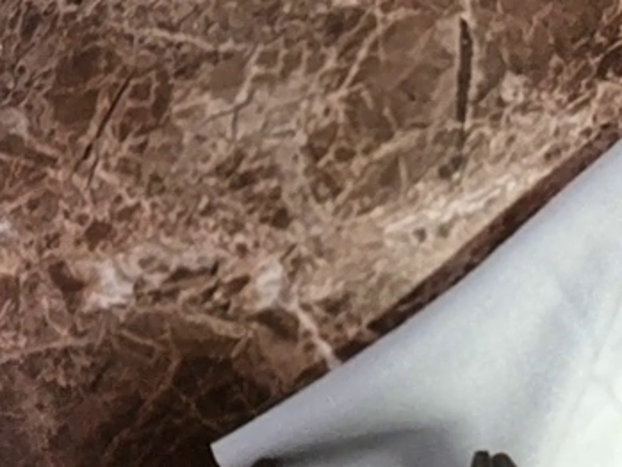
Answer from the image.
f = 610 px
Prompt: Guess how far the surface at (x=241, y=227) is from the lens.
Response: 9.6 cm

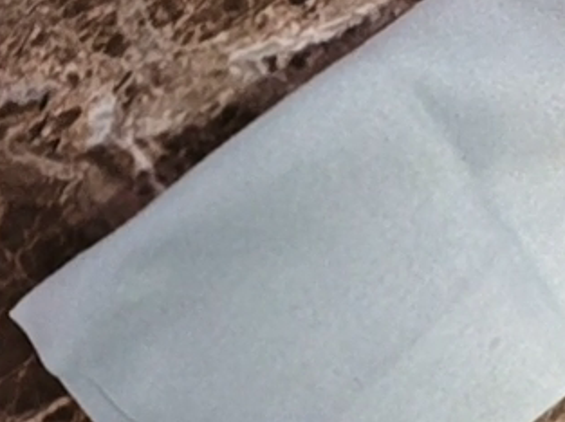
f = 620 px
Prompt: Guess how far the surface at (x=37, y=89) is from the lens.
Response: 8.4 cm

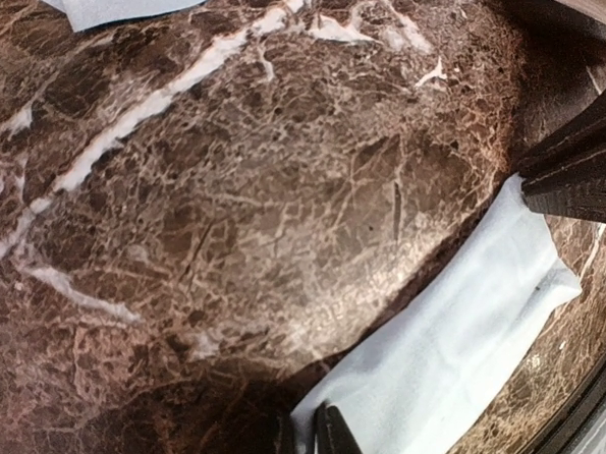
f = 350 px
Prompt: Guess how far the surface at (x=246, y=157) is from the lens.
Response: 9.0 cm

